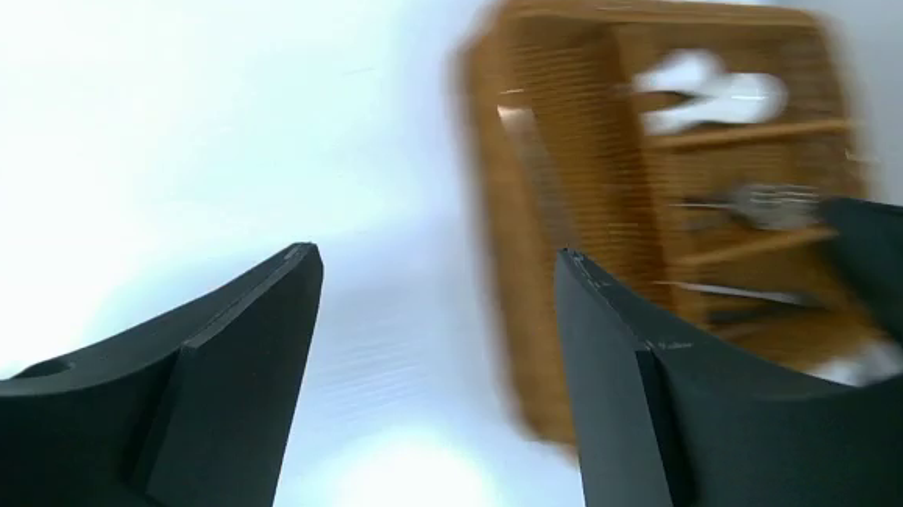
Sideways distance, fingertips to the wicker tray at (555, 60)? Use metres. right by 0.077 m
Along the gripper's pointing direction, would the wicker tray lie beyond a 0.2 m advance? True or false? true
